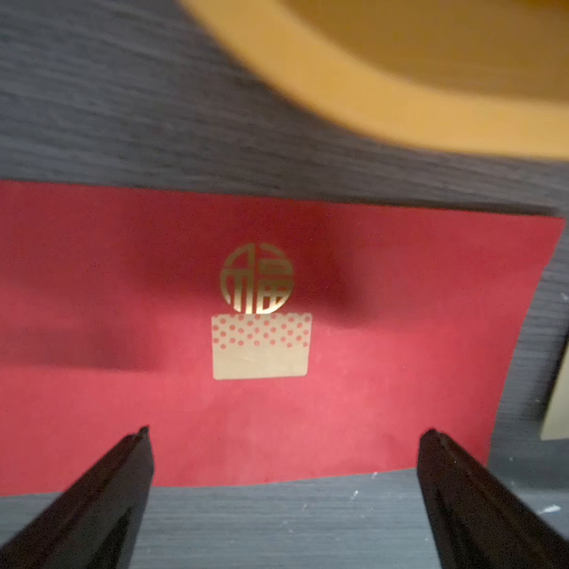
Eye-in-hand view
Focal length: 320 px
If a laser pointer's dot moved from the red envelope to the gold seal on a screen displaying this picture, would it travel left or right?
right

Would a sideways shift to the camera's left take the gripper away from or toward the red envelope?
toward

